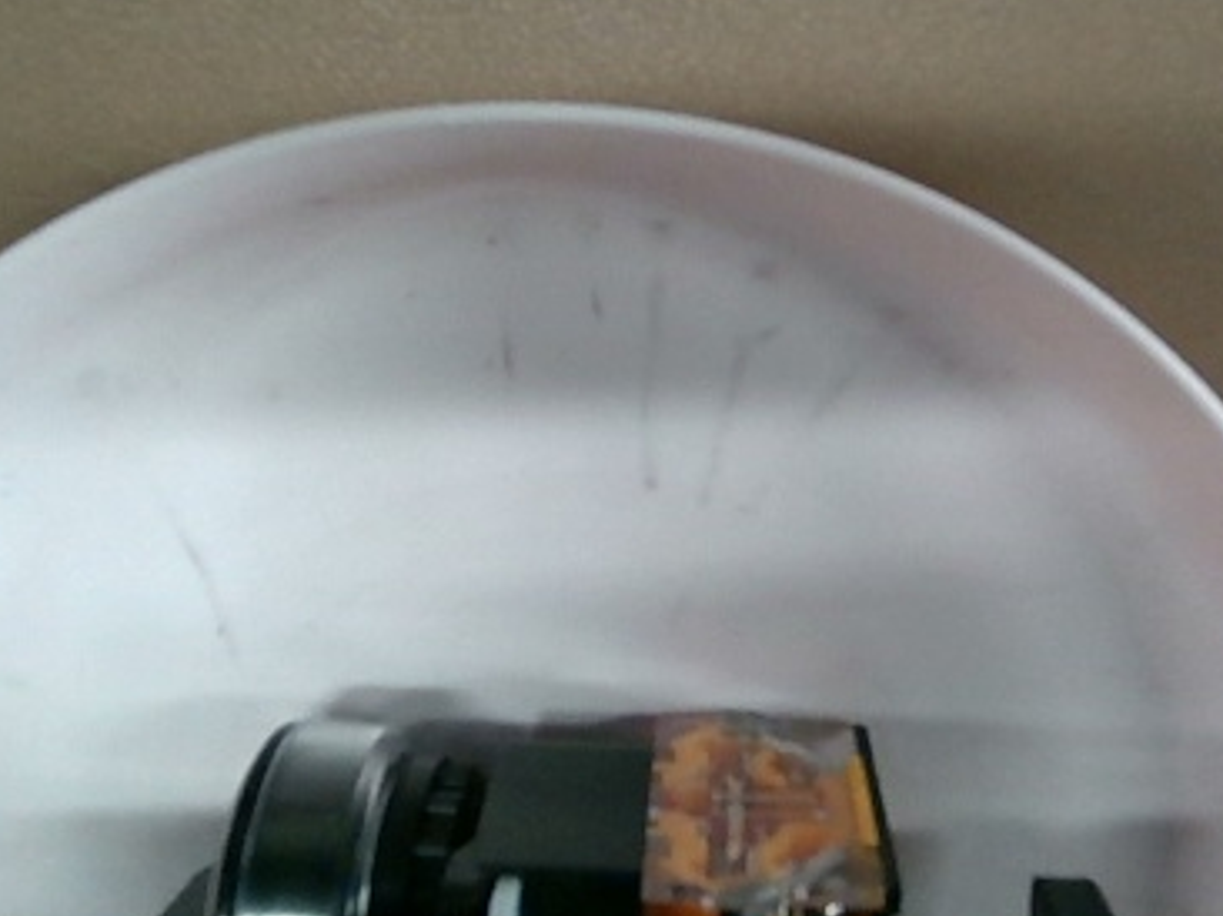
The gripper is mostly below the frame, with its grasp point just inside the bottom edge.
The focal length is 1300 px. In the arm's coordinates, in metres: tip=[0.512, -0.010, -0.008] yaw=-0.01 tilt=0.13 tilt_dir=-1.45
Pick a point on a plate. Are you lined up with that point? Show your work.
Plate: pixel (506, 406)
Spot straight below the gripper: (661, 908)
Error right in the image ≈ -0.016 m
Error up in the image ≈ 0.067 m
Image right, in the arm's axes = (cos(yaw), sin(yaw)) = (cos(-0.01), sin(-0.01)) = (1.000, -0.010)
Image up, in the arm's axes = (-sin(yaw), cos(yaw)) = (0.010, 1.000)
Move = error right · image right + error up · image up = -0.016 · (1.000, -0.010) + 0.067 · (0.010, 1.000) = (-0.015, 0.067) m
Goal = tip + move = (0.512, -0.010) + (-0.015, 0.067) = (0.497, 0.057) m
Distance to move = √((-0.015)² + 0.067²) = 0.069 m
Lined up (within 0.02 m)? 0.069 ≥ 0.02, so no
